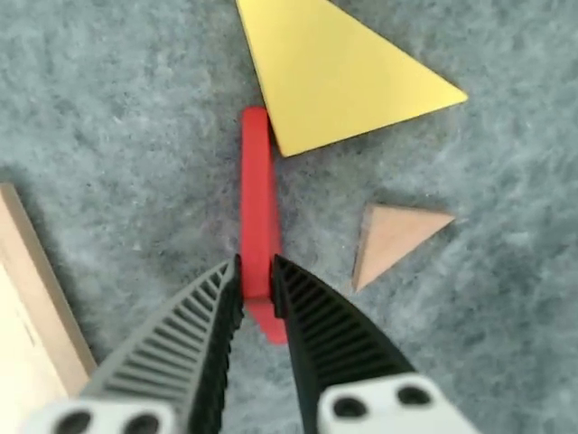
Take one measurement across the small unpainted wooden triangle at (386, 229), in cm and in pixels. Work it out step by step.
Real span ≈ 2.4 cm
Opposite edges: (368, 205), (406, 255)
Apparent span = √((406 − 368)² + (255 − 205)²) = 63 px
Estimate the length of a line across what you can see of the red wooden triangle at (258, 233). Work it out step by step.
Real span ≈ 7.7 cm
Opposite edges: (250, 107), (265, 334)
Apparent span = √((265 − 250)² + (334 − 107)²) = 227 px
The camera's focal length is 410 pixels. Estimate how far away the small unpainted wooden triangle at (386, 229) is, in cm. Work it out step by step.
Depth = focal length × real span / apparent span = 410 × 2.4 / 63 = 15.6 cm
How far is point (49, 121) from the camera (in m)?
0.126
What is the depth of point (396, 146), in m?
0.142
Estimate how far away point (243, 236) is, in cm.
11.8
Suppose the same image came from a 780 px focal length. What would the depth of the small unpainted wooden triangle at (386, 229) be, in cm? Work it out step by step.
Depth = focal length × real span / apparent span = 780 × 2.4 / 63 = 29.7 cm
